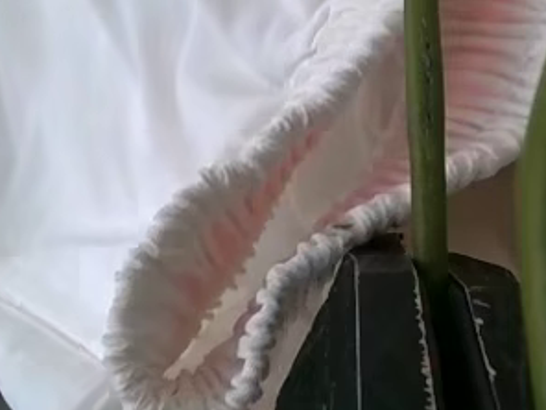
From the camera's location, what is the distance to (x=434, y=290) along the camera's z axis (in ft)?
0.247

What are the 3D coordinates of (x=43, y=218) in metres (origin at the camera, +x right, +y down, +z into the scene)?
(-0.062, 0.004, 0.208)

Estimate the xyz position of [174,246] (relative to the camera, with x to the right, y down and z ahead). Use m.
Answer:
(-0.012, 0.005, 0.093)

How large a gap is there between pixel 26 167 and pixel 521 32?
155 millimetres

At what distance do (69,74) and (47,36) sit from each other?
1.3 cm

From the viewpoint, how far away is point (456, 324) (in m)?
0.069

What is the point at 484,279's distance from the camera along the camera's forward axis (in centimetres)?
7.1

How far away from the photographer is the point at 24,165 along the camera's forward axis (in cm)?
21.5

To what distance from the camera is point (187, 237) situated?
94 mm

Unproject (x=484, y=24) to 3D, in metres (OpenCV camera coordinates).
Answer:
(0.030, -0.025, 0.101)

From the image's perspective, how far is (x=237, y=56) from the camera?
0.479 feet

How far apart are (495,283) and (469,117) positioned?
3.6 centimetres

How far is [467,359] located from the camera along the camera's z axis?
6.5 centimetres

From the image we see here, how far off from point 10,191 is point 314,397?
6.93 inches

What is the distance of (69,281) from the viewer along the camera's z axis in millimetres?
200

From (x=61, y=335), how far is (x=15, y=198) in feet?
0.147

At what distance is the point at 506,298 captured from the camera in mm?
67
